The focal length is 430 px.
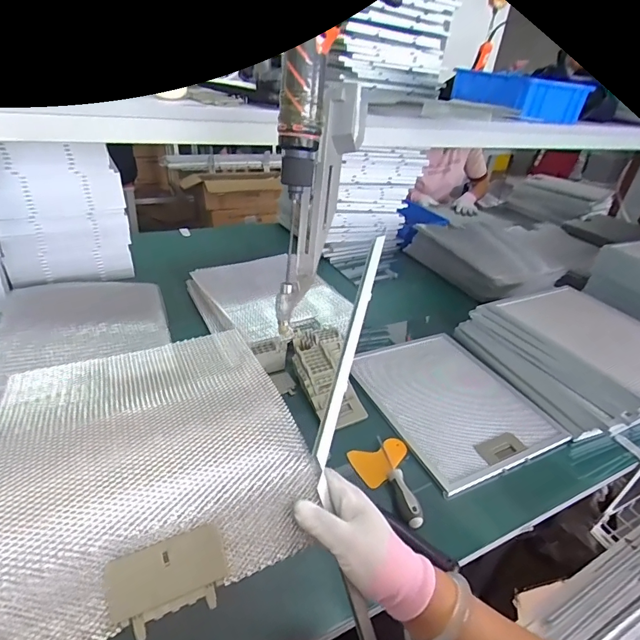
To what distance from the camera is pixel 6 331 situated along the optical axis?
74.7 cm

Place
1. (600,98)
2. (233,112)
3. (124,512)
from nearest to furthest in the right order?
1. (124,512)
2. (233,112)
3. (600,98)

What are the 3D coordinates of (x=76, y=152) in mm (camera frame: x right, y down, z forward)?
(-497, -342, 870)

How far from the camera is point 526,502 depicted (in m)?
0.821

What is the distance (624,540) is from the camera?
0.777 metres

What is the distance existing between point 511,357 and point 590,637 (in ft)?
1.477

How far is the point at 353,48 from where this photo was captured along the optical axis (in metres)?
1.008

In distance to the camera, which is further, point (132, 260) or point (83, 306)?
point (132, 260)

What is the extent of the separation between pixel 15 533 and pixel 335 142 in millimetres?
424

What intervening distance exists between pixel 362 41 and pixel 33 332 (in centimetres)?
95.3

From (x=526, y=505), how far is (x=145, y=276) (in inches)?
39.22

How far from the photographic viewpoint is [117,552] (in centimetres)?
32.9

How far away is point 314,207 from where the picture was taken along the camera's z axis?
41.9cm

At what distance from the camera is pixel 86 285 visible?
919 mm

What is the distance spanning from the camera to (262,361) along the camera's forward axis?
31.14 inches

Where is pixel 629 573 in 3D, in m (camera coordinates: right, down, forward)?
(0.528, 0.433, 0.730)

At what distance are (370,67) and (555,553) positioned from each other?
128.8 centimetres

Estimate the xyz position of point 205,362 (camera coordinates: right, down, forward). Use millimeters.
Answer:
(-140, 52, 518)

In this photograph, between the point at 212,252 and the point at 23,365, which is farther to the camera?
the point at 212,252

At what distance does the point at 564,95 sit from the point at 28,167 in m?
1.067

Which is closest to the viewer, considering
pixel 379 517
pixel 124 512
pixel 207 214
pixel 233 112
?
pixel 124 512

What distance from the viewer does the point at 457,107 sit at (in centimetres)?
61.2
